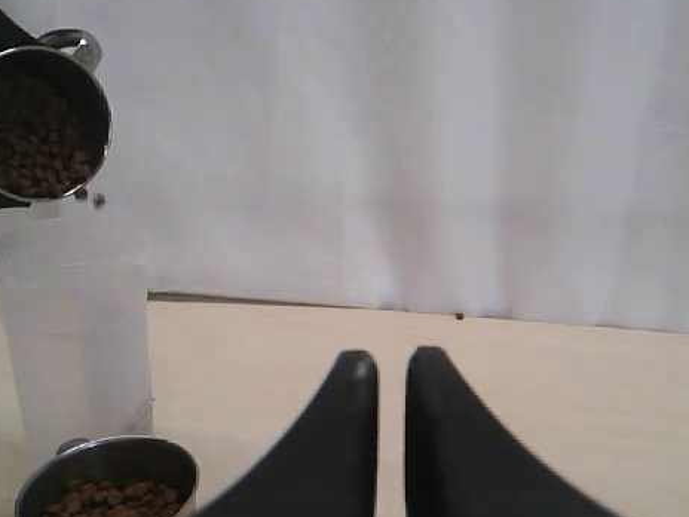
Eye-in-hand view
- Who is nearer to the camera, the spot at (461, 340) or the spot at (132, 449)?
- The spot at (132, 449)
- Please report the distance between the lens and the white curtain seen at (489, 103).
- 0.641 m
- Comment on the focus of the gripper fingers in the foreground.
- Blurry and out of focus
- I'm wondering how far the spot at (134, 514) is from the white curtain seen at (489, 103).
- 0.441 m
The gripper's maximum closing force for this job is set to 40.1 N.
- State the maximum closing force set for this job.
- The maximum closing force is 40.1 N.
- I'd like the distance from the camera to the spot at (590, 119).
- 0.631 m
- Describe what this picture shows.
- Dark gripper fingers point over a pale wooden table with a white curtain behind it, while at the left a tilted metal cup of brown pellets is above a translucent white container and another metal cup of pellets sits in front.
